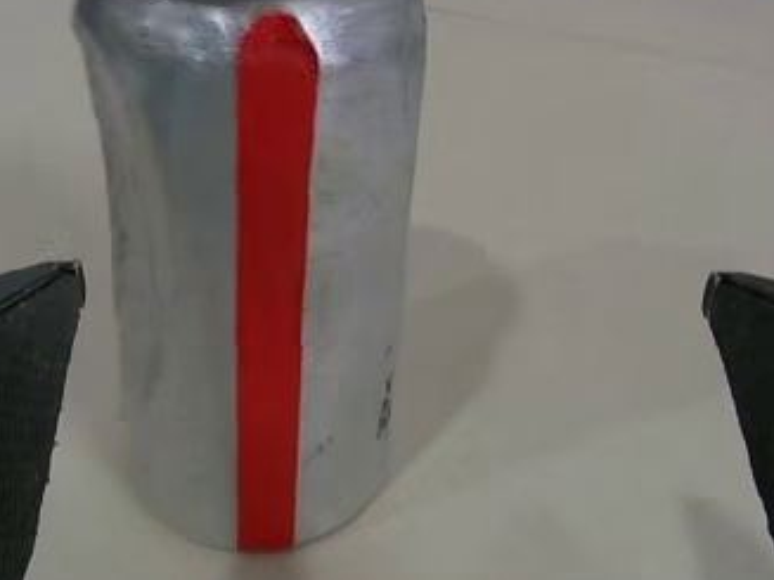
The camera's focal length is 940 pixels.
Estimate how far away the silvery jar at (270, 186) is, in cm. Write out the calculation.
Real size ≈ 4.7 cm
Edges: (107, 175), (409, 196)
Apparent size = sqrt((409 - 107)^2 + (196 - 175)^2) = 303 px
Depth = focal length * real size / apparent size = 940 * 4.7 / 303 = 14.6 cm
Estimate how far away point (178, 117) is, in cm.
12.8
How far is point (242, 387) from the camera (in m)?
0.15
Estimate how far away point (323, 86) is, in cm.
12.6
